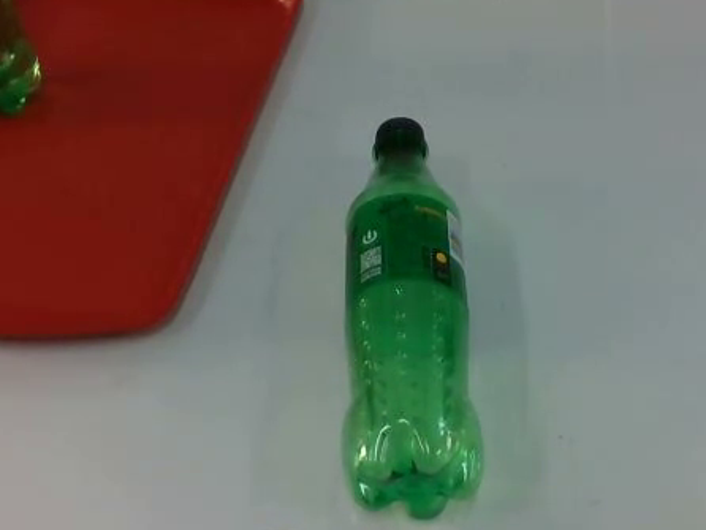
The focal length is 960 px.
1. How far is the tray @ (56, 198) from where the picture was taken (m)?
around 0.593 meters
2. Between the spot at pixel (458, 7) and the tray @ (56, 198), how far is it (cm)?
around 31.7 centimeters
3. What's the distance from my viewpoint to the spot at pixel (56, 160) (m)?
around 0.618 meters
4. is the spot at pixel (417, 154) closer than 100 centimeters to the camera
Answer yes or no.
yes
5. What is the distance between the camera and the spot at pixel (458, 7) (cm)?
around 71.3 centimeters
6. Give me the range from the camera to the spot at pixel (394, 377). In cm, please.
around 42.4 centimeters
